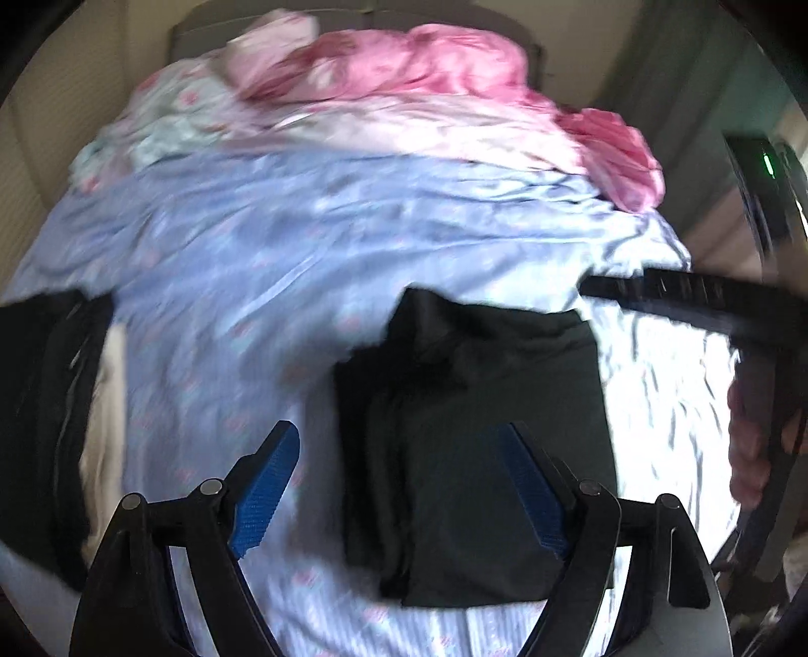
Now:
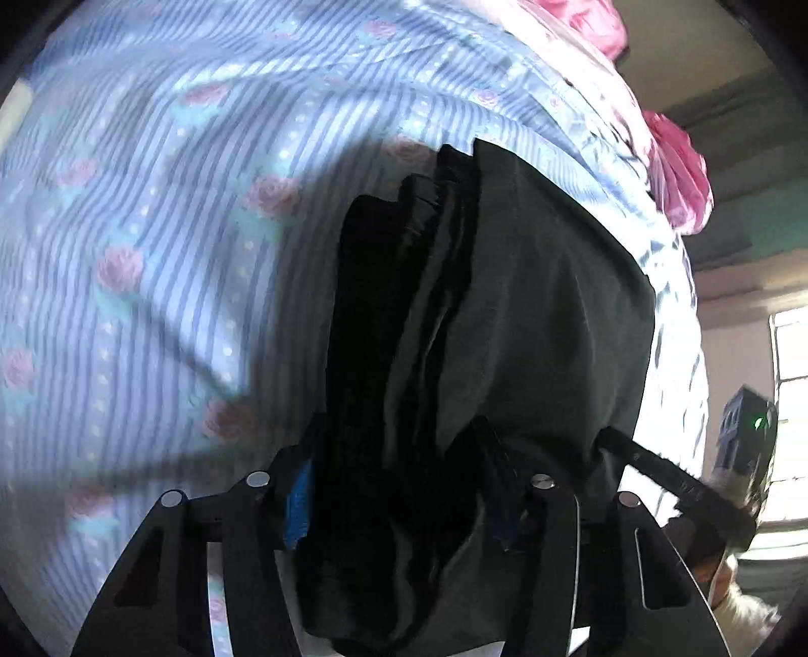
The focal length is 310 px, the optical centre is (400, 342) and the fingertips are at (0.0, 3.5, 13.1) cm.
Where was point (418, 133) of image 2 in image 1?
[355, 310]
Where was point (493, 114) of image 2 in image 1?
[401, 260]
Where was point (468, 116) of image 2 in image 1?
[384, 276]
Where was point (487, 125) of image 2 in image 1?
[397, 274]
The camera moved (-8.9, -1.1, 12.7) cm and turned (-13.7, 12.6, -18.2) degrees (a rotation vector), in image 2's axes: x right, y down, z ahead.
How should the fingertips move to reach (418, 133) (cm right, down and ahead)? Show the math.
Same point in image 1: (355, 310)
Lens distortion: large, but it mostly cancels out here
Corrected for the turn = (355, 310) rotated by (13.7, -12.6, 18.2) degrees = (304, 202)
Disparity in x = 304 - 418 = -114 px
Pixels from centre = 304 - 400 = -96 px
Depth = (focal length · move right - pixels from centre · move ahead) / disparity = (310 · (-8.9) - (-96) · 12.7) / (-114) = (-2759 - (-1219.2)) / (-114) = -1539.8 / (-114) = 13.5 cm
Right of the camera ≈ 1.0 cm
Down from the camera ≈ -10.9 cm
From the fingertips = (right, down, depth) - fingertips = (1.0, -10.9, 13.5) - (0.0, 3.5, 13.1) = (1.0, -14.4, 0.4) cm
Would closing now pinch that exact spot? no
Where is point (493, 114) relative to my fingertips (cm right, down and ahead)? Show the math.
Same point in image 1: (401, 260)
Lens distortion: too large to triangulate
Depth ≈ 16.2 cm
Right of the camera ≈ 6.3 cm
Down from the camera ≈ -15.5 cm
From the fingertips = (right, down, depth) - fingertips = (6.3, -15.5, 16.2) - (0.0, 3.5, 13.1) = (6.3, -19.0, 3.1) cm
Would closing now pinch that exact spot? no
